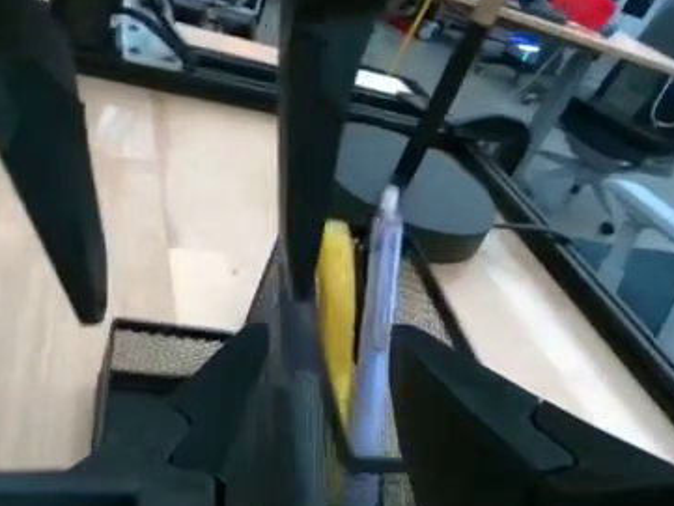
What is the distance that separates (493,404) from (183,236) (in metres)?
0.293

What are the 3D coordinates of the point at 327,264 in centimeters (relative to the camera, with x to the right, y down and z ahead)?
(-0.4, 0.4, 20.7)

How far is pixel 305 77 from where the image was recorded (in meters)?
0.115

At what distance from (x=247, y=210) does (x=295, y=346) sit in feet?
0.699

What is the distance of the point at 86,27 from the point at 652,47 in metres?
3.162

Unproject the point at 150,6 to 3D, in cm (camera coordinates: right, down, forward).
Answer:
(-16.0, -21.1, 49.4)

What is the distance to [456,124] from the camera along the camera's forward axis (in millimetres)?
598

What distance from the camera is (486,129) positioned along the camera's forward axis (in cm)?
61.0

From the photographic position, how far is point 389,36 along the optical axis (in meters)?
3.604

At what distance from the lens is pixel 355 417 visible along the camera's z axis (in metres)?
0.205

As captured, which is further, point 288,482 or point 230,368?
point 288,482

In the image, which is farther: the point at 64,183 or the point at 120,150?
the point at 120,150

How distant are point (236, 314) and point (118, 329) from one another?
90 millimetres

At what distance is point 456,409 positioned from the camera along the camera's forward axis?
0.077 metres

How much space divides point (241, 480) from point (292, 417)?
0.381 ft

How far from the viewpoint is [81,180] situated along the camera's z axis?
118mm

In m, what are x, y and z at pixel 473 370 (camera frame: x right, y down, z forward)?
(0.019, 0.016, 0.086)

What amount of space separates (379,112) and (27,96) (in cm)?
49.1

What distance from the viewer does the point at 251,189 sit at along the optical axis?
0.415 m

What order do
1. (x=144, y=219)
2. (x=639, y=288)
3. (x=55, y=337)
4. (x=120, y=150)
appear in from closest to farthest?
(x=55, y=337) → (x=144, y=219) → (x=120, y=150) → (x=639, y=288)

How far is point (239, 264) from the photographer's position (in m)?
0.346

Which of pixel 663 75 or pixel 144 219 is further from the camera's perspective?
pixel 663 75

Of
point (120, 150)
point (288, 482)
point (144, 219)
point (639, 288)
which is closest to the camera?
point (288, 482)
